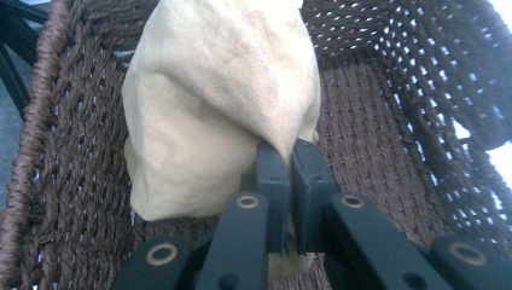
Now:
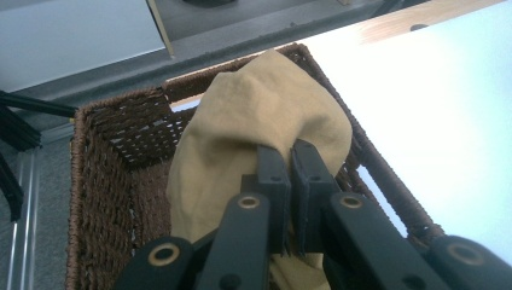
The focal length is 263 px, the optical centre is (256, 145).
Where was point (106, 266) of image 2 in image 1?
[84, 239]
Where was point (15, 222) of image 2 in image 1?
hidden
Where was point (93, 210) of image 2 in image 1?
[69, 151]
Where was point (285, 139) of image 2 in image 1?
moved
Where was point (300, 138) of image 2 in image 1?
moved
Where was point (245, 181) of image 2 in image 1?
on the gripper
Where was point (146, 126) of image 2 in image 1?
hidden
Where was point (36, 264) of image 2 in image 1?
hidden
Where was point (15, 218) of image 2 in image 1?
hidden
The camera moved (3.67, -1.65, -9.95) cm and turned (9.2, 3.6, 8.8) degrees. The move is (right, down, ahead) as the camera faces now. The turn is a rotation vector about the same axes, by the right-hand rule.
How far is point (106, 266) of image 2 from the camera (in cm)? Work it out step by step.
Same point in image 1: (84, 239)
Lens distortion: small
With the camera's turn undone = (84, 239) rotated by (-9.2, -3.6, -8.8) degrees = (65, 327)
Disparity in y = 327 - 266 = 61 px
Pixels from centre = 327 - 145 = 182 px
Depth = (focal length · move down - pixels from centre · move ahead) / disparity = (263 · (-1.65) - 182 · (-9.95)) / 61 = (-433.95 - (-1810.9)) / 61 = 1376.95 / 61 = 22.6 cm
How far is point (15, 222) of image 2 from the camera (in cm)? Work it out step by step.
Same point in image 1: hidden, so can't triangulate
Depth ≈ 99.7 cm
